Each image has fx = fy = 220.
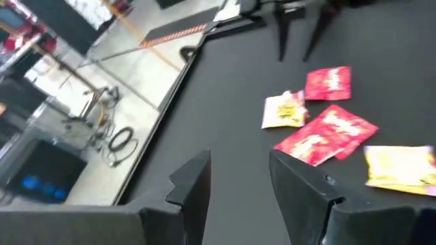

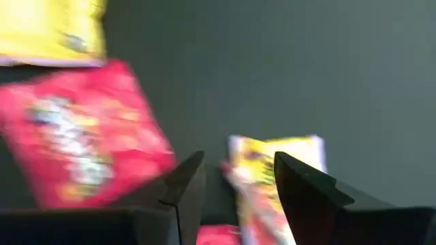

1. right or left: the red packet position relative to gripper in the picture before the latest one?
Right
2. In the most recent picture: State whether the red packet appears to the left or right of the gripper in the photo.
Left
